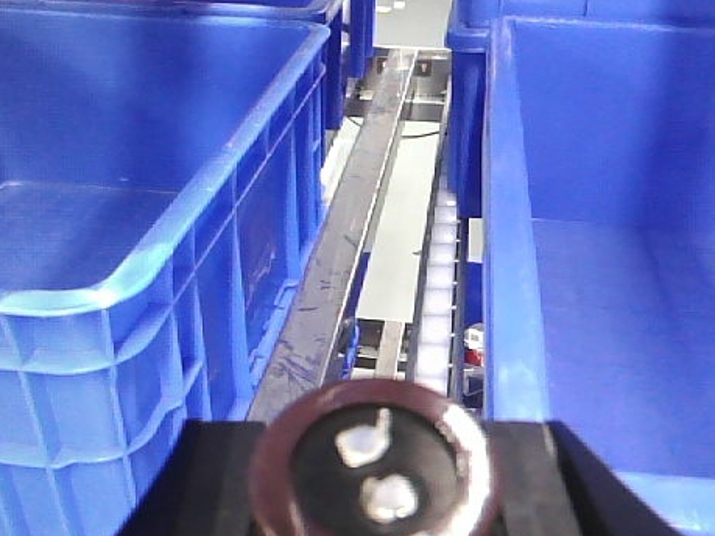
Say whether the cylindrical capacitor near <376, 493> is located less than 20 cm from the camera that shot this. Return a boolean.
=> true
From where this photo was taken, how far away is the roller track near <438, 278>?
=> roughly 61.4 cm
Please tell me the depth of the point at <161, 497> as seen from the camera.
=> roughly 9.2 cm
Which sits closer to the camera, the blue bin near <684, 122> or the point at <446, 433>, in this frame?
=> the point at <446, 433>
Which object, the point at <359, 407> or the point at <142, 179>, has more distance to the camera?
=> the point at <142, 179>
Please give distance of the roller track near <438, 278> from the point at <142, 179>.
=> roughly 27.4 cm
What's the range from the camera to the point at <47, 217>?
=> roughly 63.5 cm
